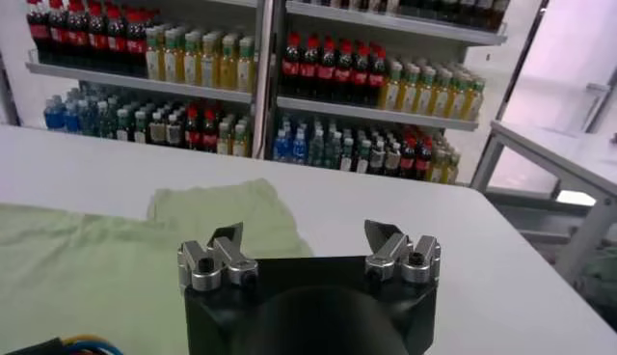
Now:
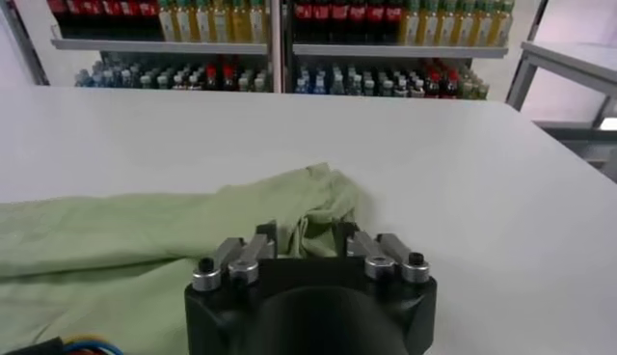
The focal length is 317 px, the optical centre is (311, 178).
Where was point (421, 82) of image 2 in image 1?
[398, 145]
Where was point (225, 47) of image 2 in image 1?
[208, 92]
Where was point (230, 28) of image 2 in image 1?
[217, 74]
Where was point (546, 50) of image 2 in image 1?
[511, 132]
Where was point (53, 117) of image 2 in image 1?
[1, 167]
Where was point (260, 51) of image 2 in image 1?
[244, 99]
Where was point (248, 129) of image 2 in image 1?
[219, 203]
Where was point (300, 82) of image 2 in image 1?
[280, 133]
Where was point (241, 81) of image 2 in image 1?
[222, 126]
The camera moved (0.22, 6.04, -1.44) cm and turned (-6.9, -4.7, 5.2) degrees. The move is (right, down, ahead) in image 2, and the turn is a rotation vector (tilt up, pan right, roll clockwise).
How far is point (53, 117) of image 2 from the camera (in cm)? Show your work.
Same point in image 1: (1, 167)
Lens distortion: small
With the camera's turn undone = (1, 167) rotated by (6.9, 4.7, -5.2) degrees = (45, 156)
Disparity in y = 156 - 117 = 39 px
Pixels from centre = 156 - 178 = -22 px
Depth = (focal length × move down - pixels from centre × move ahead) / disparity = (317 × 6.04 - (-22) × (-1.44)) / 39 = (1914.68 - 31.68) / 39 = 1883 / 39 = 48.3 cm
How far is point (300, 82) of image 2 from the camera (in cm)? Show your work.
Same point in image 1: (280, 133)
Lens distortion: small
With the camera's turn undone = (280, 133) rotated by (6.9, 4.7, -5.2) degrees = (300, 95)
Disparity in y = 95 - 82 = 13 px
Pixels from centre = 95 - 178 = -83 px
Depth = (focal length × move down - pixels from centre × move ahead) / disparity = (317 × 6.04 - (-83) × (-1.44)) / 13 = (1914.68 - 119.52) / 13 = 1795.16 / 13 = 138.1 cm
